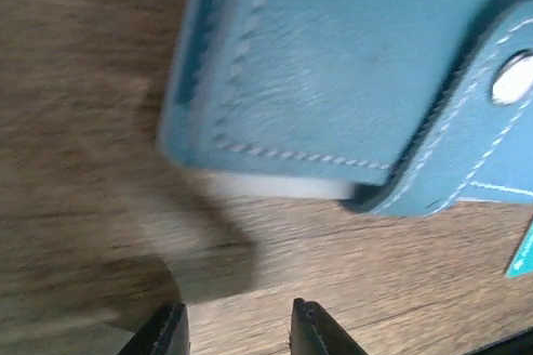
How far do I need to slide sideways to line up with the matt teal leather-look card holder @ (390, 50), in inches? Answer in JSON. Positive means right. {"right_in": 0.9}
